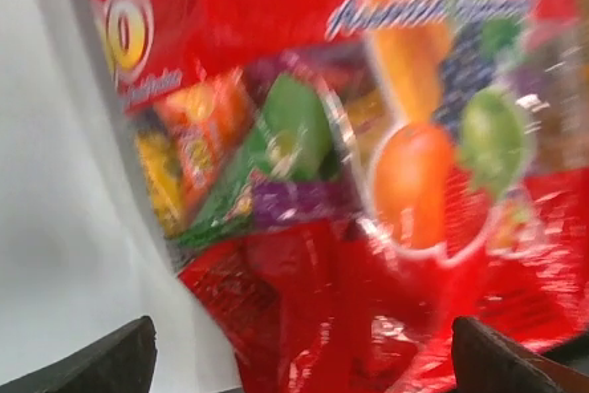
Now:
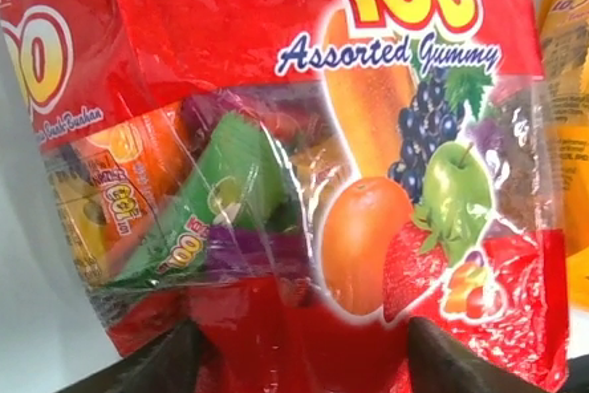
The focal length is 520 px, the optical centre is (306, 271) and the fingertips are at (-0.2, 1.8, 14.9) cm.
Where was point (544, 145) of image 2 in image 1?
[579, 86]
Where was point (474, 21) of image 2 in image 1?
out of view
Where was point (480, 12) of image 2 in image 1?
out of view
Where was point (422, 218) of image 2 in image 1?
[463, 160]
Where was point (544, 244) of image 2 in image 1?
[580, 181]
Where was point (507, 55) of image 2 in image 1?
[540, 0]
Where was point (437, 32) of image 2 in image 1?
out of view
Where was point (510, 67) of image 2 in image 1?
[543, 12]
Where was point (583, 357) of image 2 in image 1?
out of view
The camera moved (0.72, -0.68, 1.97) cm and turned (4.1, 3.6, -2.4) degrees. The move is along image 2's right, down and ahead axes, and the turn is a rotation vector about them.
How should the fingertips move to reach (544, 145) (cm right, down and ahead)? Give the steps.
In image 1: (579, 86)
Lens distortion: small
Corrected for the turn = (579, 86) rotated by (-4.1, -3.6, 2.4) degrees = (540, 142)
Disparity in x = 540 − 544 = -4 px, too small to triangulate
Depth by eye ≈ 16.7 cm
Right of the camera = (x − centre x) × depth ÷ focal length = (544 − 306) × 16.7 ÷ 520 = 7.6 cm
Down from the camera = (y − centre y) × depth ÷ focal length = (145 − 271) × 16.7 ÷ 520 = -4.0 cm
From the fingertips = (right, down, depth) − fingertips = (7.6, -4.0, 16.7) − (-0.2, 1.8, 14.9) = (7.8, -5.8, 1.8) cm
Between the fingers? no
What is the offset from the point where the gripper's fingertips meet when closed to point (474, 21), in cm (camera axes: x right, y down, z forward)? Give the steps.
In image 1: out of view, so can't triangulate
Depth by eye ≈ 14.2 cm
Right of the camera = (x − centre x) × depth ÷ focal length = (474 − 306) × 14.2 ÷ 520 = 4.6 cm
Down from the camera = (y − centre y) × depth ÷ focal length = (21 − 271) × 14.2 ÷ 520 = -6.8 cm
From the fingertips = (right, down, depth) − fingertips = (4.6, -6.8, 14.2) − (-0.2, 1.8, 14.9) = (4.8, -8.6, -0.7) cm
Between the fingers? no
